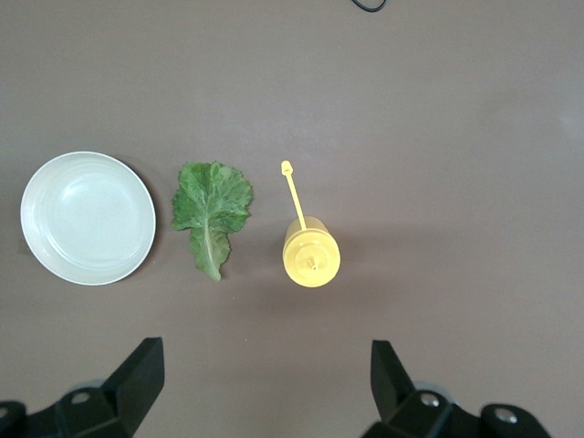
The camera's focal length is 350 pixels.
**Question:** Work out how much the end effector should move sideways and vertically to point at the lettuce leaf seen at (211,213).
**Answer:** left 10.7 centimetres; up 2.9 centimetres

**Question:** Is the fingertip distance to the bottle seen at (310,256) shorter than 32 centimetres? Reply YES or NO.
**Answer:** YES

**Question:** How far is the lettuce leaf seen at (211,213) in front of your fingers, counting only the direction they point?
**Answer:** about 36.1 centimetres

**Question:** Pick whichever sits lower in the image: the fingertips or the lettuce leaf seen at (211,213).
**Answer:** the fingertips

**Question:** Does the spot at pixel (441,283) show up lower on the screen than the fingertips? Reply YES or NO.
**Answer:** NO

